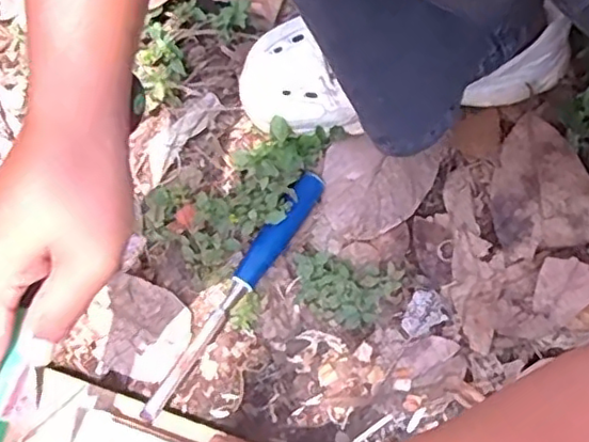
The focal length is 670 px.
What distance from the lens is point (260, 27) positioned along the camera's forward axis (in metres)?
0.61

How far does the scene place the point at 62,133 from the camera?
30.1cm

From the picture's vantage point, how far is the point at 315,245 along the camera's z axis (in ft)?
1.80

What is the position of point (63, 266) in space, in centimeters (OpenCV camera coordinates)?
(-10.6, 2.1, 30.9)

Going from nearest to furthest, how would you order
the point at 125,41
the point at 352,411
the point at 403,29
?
the point at 125,41, the point at 403,29, the point at 352,411

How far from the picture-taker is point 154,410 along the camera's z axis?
1.623 ft

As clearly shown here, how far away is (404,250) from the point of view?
541 mm

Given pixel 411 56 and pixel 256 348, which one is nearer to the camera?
pixel 411 56

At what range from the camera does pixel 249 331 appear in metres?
0.53

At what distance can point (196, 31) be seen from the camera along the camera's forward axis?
0.61 metres

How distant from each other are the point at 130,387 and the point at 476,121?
36.9 centimetres

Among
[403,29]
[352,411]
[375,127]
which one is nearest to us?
[403,29]

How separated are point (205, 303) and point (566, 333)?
11.29 inches

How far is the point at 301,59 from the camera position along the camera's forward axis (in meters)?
0.55

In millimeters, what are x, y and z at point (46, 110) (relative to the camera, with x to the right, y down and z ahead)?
(-111, -49, 302)

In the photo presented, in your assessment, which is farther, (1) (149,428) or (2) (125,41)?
(1) (149,428)

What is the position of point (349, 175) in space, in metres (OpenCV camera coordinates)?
(0.047, -0.038, 0.567)

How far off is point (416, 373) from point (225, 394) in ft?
0.49

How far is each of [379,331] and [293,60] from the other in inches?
9.00

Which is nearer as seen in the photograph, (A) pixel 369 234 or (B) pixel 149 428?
(B) pixel 149 428

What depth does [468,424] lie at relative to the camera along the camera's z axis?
0.31 metres

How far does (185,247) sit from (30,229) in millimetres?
245

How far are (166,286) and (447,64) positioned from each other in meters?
0.28
